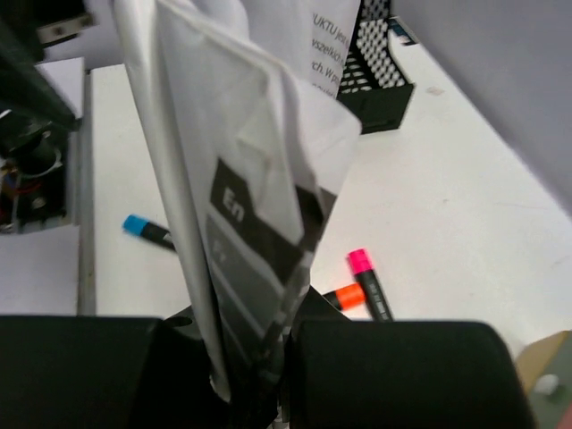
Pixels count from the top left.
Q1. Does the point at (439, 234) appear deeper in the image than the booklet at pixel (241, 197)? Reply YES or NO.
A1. YES.

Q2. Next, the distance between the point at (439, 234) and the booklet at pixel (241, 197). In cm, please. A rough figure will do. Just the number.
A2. 52

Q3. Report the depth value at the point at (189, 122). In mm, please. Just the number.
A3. 61

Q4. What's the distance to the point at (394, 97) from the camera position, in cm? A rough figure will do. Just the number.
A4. 57

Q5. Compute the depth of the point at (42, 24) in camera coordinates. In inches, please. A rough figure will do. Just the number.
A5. 9

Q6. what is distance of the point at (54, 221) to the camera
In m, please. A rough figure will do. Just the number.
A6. 0.52

